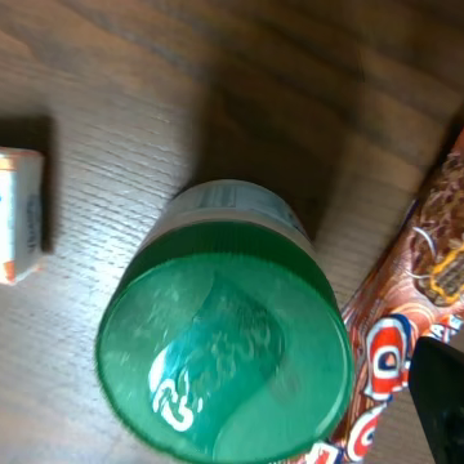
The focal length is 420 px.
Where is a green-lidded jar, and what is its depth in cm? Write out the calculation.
Pixel: (224, 340)
Opposite edges: (102, 387), (328, 283)
Span in the image = sqrt((328 - 102)^2 + (387 - 283)^2) = 249 px
Physical span ≈ 6.4 cm
Depth = focal length * physical span / span in the image = 420 * 6.4 / 249 = 10.8 cm
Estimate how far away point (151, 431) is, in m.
0.108
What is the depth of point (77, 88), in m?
0.169
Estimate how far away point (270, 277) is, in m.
0.099
